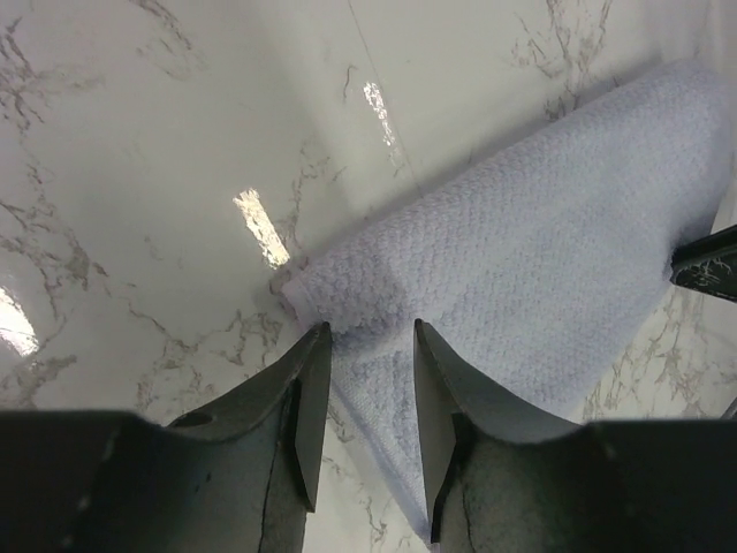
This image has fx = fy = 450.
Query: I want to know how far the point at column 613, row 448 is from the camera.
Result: 1.3 in, roughly.
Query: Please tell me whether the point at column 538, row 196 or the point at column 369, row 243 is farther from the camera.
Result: The point at column 538, row 196, I'd say.
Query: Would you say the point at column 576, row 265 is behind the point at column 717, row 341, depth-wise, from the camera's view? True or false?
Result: false
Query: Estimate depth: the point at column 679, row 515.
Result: I'd estimate 1.2 in.
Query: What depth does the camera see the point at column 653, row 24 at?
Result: Its depth is about 9.3 in.
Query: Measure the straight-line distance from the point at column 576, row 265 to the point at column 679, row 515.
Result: Straight line: 7.7 in.
